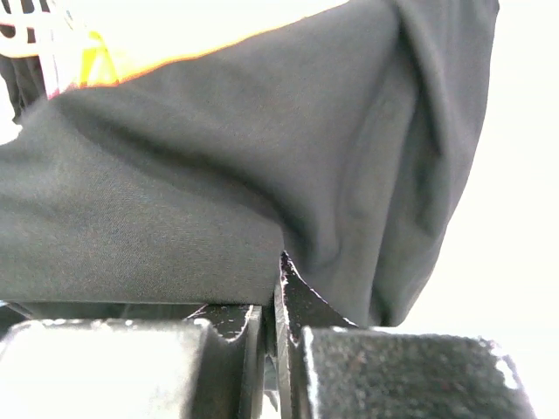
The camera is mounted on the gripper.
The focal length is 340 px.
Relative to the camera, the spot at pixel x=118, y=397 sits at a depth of 3.0 cm.
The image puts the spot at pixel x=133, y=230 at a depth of 11.6 cm.
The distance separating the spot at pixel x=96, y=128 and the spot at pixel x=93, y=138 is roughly 0.4 cm.
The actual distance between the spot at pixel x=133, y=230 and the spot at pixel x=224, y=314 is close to 5.3 cm.
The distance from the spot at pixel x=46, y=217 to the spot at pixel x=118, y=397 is 10.7 cm.
